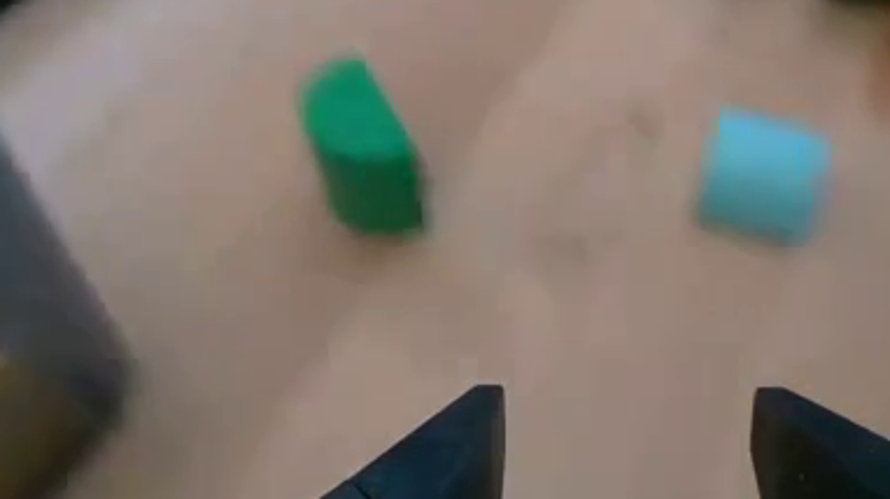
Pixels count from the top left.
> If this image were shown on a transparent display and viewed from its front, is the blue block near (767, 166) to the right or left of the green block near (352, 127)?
Right
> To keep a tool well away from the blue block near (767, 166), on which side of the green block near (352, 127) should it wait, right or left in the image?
Left
